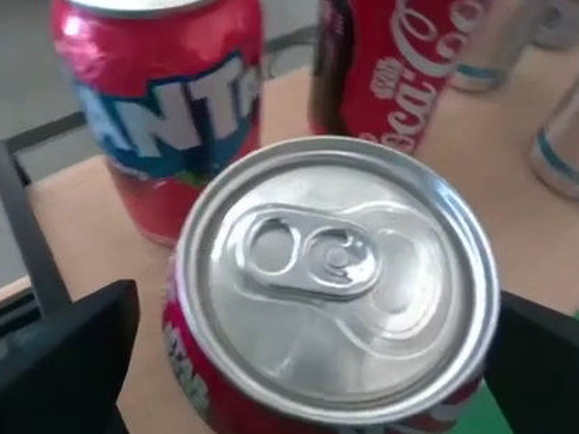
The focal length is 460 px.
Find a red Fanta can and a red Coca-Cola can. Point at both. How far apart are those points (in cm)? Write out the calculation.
Red Fanta can: pixel (159, 97), depth ≈ 12.9 cm
Red Coca-Cola can: pixel (334, 302), depth ≈ 8.0 cm
Difference across the image ≈ 6.5 cm
Depth difference = 12.9 - 8.0 = 4.9 cm
Straight-line distance = √(difference across the image² + depth difference²) = √(6.5² + 4.9²) = 8.1 cm
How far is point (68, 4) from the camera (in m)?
0.124
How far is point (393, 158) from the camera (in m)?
0.094
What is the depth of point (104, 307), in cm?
8.8
